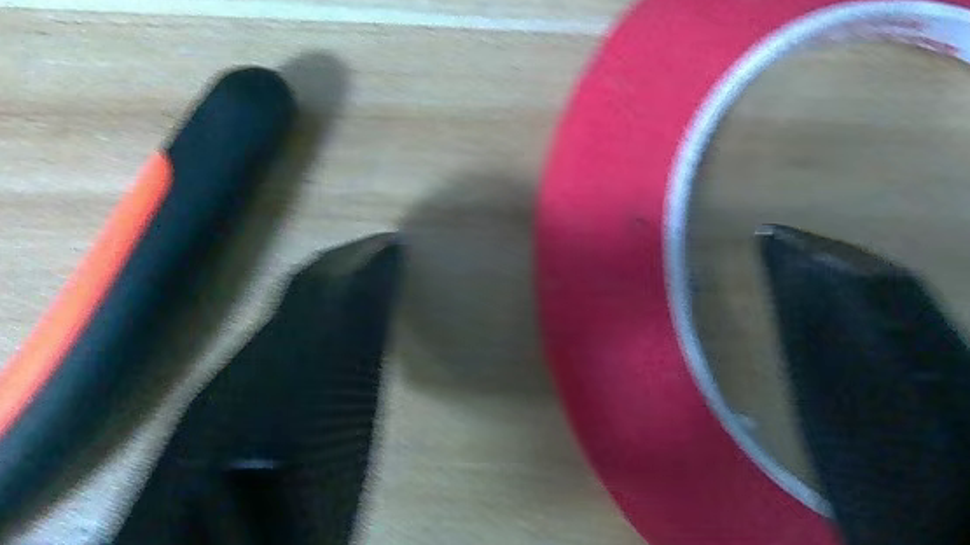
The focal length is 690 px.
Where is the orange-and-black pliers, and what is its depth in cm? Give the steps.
Pixel: (28, 421)
Endpoints: (72, 276), (158, 339)
Size in pixels = √((158 - 72)² + (339 - 276)²) = 107 px
True size ≈ 1.4 cm
Distance from the camera = focal length × true size / size in pixels = 690 × 1.4 / 107 = 9.0 cm
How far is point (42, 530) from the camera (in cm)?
9.2
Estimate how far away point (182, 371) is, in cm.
10.0
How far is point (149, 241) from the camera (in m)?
0.09
